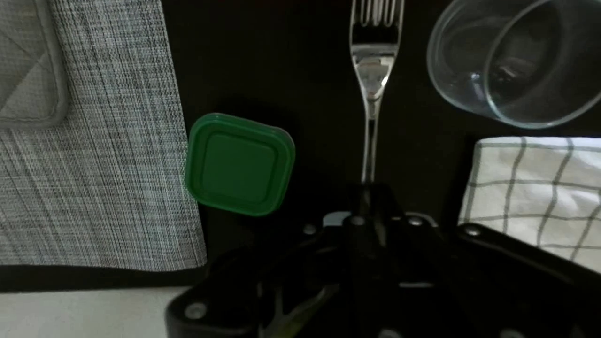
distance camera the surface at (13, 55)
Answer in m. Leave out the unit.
0.289

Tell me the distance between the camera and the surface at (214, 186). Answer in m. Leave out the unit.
0.308

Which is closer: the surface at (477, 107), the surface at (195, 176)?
surface at (477, 107)

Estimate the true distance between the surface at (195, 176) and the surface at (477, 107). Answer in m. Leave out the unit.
0.239

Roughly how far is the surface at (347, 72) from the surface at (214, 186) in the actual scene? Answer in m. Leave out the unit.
0.153

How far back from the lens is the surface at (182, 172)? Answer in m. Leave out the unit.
0.338

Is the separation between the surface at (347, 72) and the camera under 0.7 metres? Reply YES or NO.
YES.

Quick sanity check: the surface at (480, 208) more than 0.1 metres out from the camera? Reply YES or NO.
YES.

